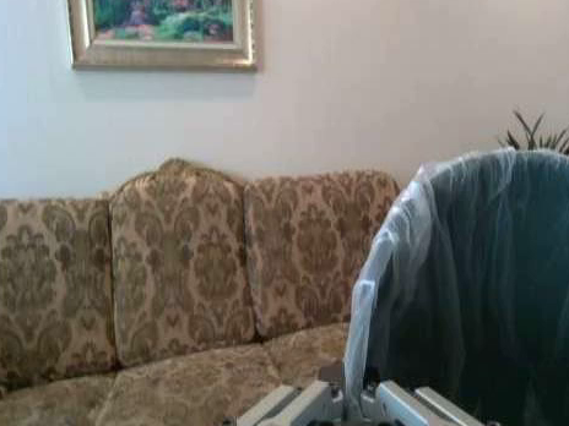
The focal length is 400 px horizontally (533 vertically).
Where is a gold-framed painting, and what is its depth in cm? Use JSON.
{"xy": [160, 3], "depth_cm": 178.1}
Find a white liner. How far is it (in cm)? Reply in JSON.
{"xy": [385, 267], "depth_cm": 19.5}
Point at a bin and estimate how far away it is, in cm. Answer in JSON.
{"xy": [542, 339], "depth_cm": 23.4}
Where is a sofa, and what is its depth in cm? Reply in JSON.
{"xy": [139, 313], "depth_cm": 152.3}
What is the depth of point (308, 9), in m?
2.013
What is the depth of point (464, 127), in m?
2.352
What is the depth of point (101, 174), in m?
1.751
